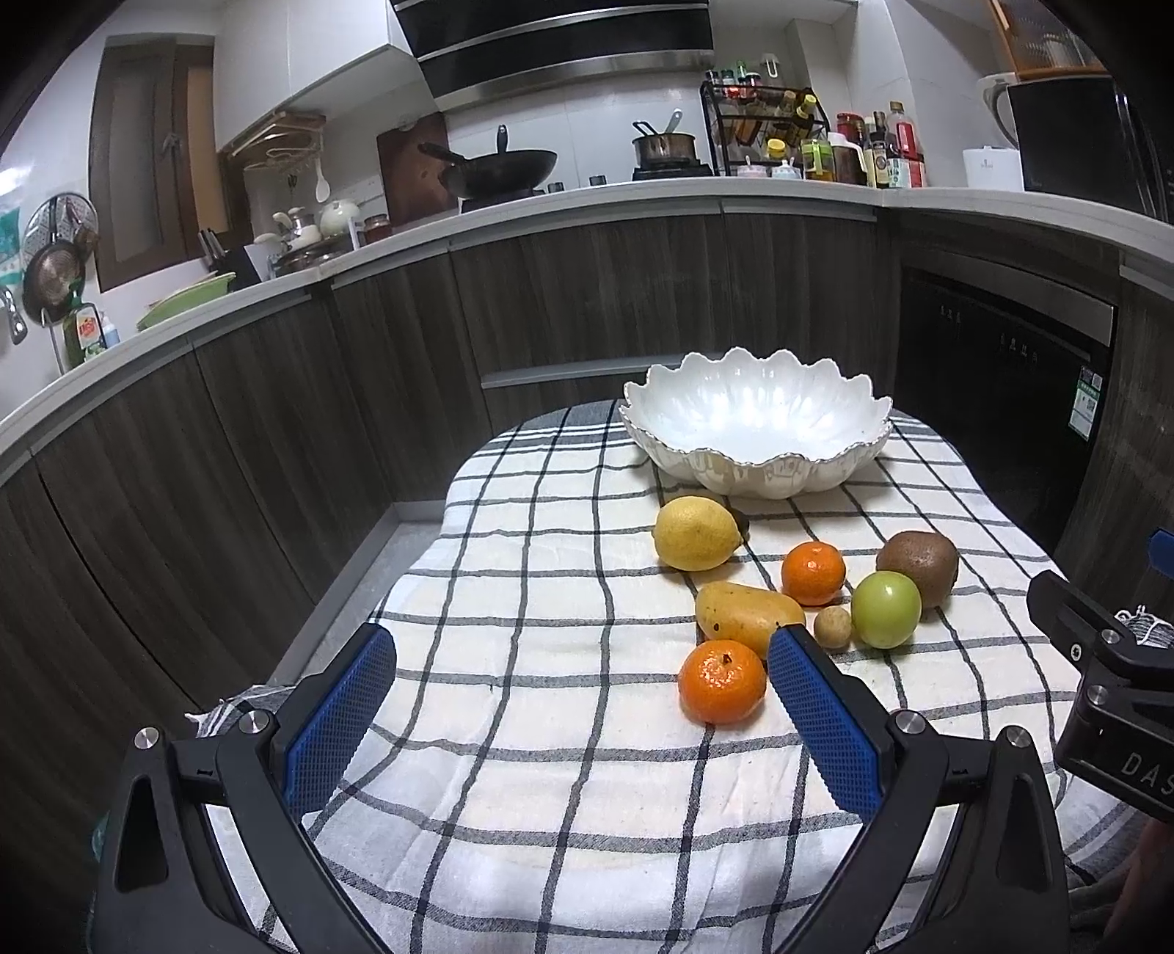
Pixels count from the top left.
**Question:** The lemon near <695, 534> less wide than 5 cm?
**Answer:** No.

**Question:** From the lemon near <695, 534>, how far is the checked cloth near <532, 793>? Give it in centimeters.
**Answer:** 19.6 cm.

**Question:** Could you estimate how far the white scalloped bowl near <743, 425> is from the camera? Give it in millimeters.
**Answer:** 507 mm.

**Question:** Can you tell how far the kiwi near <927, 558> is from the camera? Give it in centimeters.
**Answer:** 23.1 cm.

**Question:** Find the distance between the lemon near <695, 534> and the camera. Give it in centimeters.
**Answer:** 30.3 cm.

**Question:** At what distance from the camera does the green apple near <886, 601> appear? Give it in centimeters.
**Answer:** 21.9 cm.

